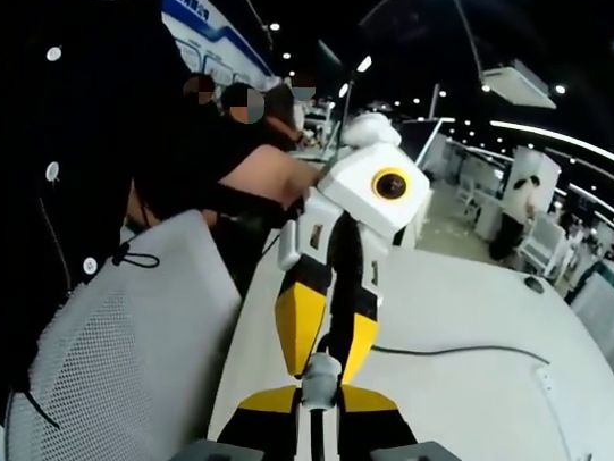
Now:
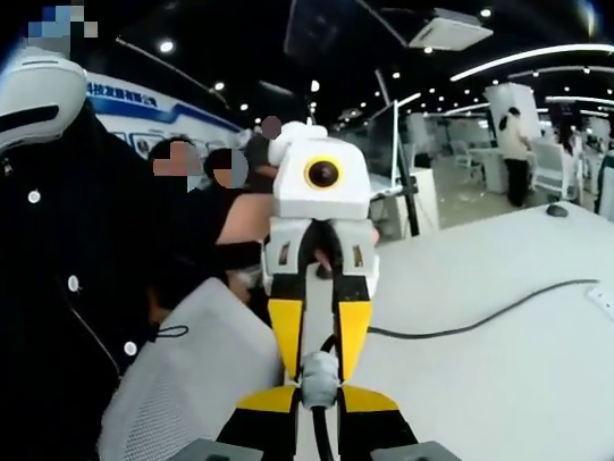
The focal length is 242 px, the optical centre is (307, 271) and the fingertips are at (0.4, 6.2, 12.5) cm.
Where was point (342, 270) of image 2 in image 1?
[361, 281]
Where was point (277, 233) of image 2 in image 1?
[312, 208]
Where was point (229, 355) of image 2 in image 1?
[189, 301]
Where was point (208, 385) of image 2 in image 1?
[159, 327]
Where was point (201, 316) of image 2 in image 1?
[174, 250]
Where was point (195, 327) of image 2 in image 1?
[165, 260]
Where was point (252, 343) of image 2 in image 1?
[214, 294]
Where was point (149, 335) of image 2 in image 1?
[114, 256]
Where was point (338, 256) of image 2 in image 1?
[360, 264]
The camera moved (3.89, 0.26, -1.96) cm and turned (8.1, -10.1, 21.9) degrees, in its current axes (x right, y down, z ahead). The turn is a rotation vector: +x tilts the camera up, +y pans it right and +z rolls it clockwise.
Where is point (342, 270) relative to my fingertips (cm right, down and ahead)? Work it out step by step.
Same point in image 1: (361, 281)
Lens distortion: small
With the camera's turn undone = (361, 281) rotated by (-8.1, 10.1, -21.9) degrees = (414, 286)
Shift in x = 414 - 342 = 72 px
Pixels from centre = 414 - 307 = 107 px
Depth = (focal length * move right - pixels from centre * move ahead) / shift = (242 * 3.89 - 107 * (-1.96)) / 72 = (941.38 - (-209.72)) / 72 = 1151.1 / 72 = 16.0 cm
Right of the camera = (x - centre x) * depth / focal length = (342 - 307) * 16.0 / 242 = 2.3 cm
Down from the camera = (y - centre y) * depth / focal length = (270 - 271) * 16.0 / 242 = -0.1 cm
Offset = (right, down, depth) - fingertips = (2.3, -0.1, 16.0) - (0.4, 6.2, 12.5) = (1.9, -6.3, 3.5) cm
Between the fingers? no
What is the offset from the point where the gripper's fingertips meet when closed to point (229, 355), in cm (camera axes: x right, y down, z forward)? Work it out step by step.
Same point in image 1: (189, 301)
Lens distortion: too large to triangulate
Depth ~ 32.0 cm
Right of the camera ~ -11.2 cm
Down from the camera ~ 12.1 cm
Offset = (right, down, depth) - fingertips = (-11.2, 12.1, 32.0) - (0.4, 6.2, 12.5) = (-11.6, 5.9, 19.5) cm
Between the fingers? no
